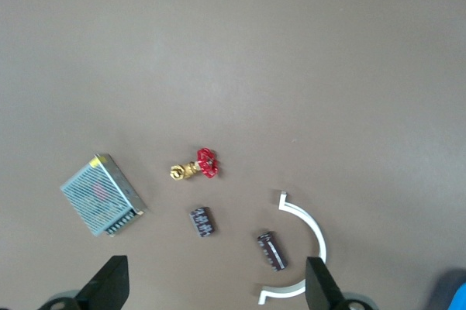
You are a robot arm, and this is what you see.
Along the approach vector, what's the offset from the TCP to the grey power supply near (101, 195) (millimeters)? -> Roughly 372mm ahead of the tips.
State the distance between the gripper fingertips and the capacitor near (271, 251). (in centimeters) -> That's about 35.5cm.
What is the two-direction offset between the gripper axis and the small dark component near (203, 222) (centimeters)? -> The gripper should go 4.6cm to the left and 7.6cm down.
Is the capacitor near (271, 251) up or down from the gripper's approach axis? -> In the gripper's frame, the vertical direction toward the capacitor near (271, 251) is down.
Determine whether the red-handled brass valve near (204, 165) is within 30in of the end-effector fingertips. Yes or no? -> Yes
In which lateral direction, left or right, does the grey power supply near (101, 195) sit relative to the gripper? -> Left, as far as I can tell.
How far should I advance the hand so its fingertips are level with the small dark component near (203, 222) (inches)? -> 13.7in more.
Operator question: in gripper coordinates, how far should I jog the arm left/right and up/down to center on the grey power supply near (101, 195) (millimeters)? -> The sideways and vertical offset from the gripper's axis to the grey power supply near (101, 195) is 231mm to the left and 35mm down.
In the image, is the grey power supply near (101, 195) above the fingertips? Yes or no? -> Yes.
